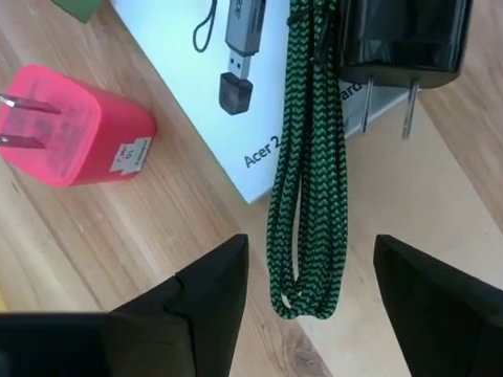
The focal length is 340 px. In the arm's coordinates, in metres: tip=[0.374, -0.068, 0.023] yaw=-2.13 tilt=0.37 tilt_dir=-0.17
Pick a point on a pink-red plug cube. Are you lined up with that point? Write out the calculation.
Pink-red plug cube: at (70, 125)
Spot straight below the gripper: (314, 250)
Error right in the picture ≈ -0.076 m
Error up in the picture ≈ 0.041 m
Picture right, in the arm's axes = (cos(yaw), sin(yaw)) = (cos(-2.13), sin(-2.13)) = (-0.531, -0.848)
Picture up, in the arm's axes = (-sin(yaw), cos(yaw)) = (0.848, -0.531)
Move = error right × picture right + error up × picture up = -0.076 × (-0.531, -0.848) + 0.041 × (0.848, -0.531) = (0.075, 0.043) m
New position = tip + move = (0.374, -0.068) + (0.075, 0.043) = (0.449, -0.025) m
Length of the move = √(0.075² + 0.043²) = 0.086 m
Lined up (within 0.02 m)? 0.086 ≥ 0.02, so no
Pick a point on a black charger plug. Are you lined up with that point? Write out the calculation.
Black charger plug: at (406, 38)
Spot straight below the gripper: (314, 250)
Error right in the picture ≈ 0.024 m
Error up in the picture ≈ 0.058 m
Picture right, in the arm's axes = (cos(yaw), sin(yaw)) = (cos(-2.13), sin(-2.13)) = (-0.531, -0.848)
Picture up, in the arm's axes = (-sin(yaw), cos(yaw)) = (0.848, -0.531)
Move = error right × picture right + error up × picture up = 0.024 × (-0.531, -0.848) + 0.058 × (0.848, -0.531) = (0.036, -0.051) m
New position = tip + move = (0.374, -0.068) + (0.036, -0.051) = (0.410, -0.119) m
Length of the move = √(0.036² + (-0.051)²) = 0.062 m
Lined up (within 0.02 m)? 0.062 ≥ 0.02, so no
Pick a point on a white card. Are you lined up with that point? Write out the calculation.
White card: at (208, 115)
Spot straight below the gripper: (314, 250)
Error right in the picture ≈ -0.039 m
Error up in the picture ≈ 0.047 m
Picture right, in the arm's axes = (cos(yaw), sin(yaw)) = (cos(-2.13), sin(-2.13)) = (-0.531, -0.848)
Picture up, in the arm's axes = (-sin(yaw), cos(yaw)) = (0.848, -0.531)
Move = error right × picture right + error up × picture up = -0.039 × (-0.531, -0.848) + 0.047 × (0.848, -0.531) = (0.061, 0.008) m
New position = tip + move = (0.374, -0.068) + (0.061, 0.008) = (0.435, -0.060) m
Length of the move = √(0.061² + 0.008²) = 0.062 m
Lined up (within 0.02 m)? 0.062 ≥ 0.02, so no
